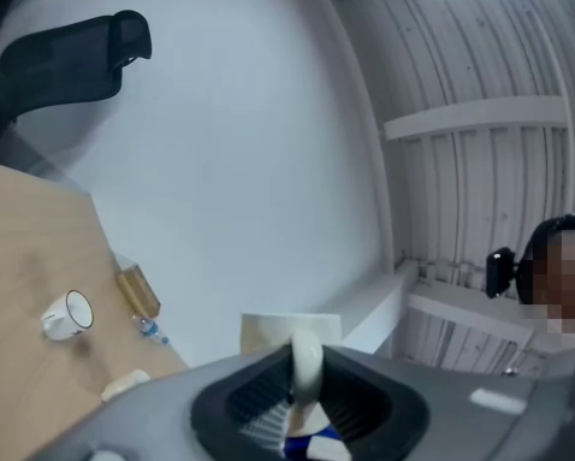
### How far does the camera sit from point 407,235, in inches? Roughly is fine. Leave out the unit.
65

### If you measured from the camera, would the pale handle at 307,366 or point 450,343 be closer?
pale handle at 307,366

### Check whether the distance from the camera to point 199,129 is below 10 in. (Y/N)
N

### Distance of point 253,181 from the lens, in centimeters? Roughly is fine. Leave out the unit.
95

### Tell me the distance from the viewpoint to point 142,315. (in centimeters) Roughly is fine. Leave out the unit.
56

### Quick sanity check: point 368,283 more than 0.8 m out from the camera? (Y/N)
Y

